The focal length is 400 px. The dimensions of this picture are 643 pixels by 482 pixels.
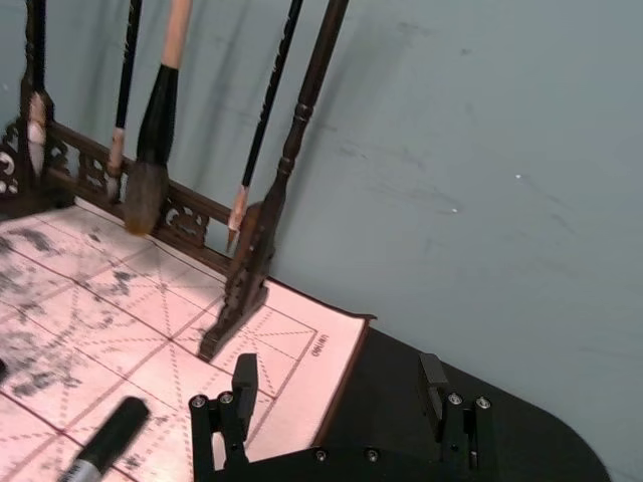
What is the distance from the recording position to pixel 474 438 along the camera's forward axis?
0.12m

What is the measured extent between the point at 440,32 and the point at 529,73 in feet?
0.27

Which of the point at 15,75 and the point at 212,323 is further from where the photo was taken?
the point at 15,75

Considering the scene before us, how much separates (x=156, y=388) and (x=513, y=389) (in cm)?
35.9

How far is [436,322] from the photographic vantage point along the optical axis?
42.3 centimetres

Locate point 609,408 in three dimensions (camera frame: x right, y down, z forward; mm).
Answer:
(300, 173, 405)

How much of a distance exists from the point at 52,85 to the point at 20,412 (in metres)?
0.38

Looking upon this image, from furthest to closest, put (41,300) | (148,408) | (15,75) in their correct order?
(15,75) > (41,300) > (148,408)

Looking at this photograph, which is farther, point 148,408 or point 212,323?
point 212,323

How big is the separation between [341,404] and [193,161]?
0.962 ft

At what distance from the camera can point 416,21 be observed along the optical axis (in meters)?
0.34

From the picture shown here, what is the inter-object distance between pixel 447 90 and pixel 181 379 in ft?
1.07

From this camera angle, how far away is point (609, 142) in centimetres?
33.2

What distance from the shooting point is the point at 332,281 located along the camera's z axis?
435 mm

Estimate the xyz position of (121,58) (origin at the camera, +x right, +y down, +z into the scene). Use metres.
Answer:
(-0.212, -0.195, 0.419)

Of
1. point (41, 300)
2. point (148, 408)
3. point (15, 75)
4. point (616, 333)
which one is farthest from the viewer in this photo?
point (15, 75)

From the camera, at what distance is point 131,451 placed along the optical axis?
0.769ft

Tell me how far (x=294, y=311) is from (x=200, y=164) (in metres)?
0.19

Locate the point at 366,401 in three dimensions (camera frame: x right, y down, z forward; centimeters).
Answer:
(3.9, 13.3, 32.6)

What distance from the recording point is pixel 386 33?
1.144 ft

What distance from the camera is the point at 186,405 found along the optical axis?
0.893 feet

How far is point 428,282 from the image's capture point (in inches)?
16.18
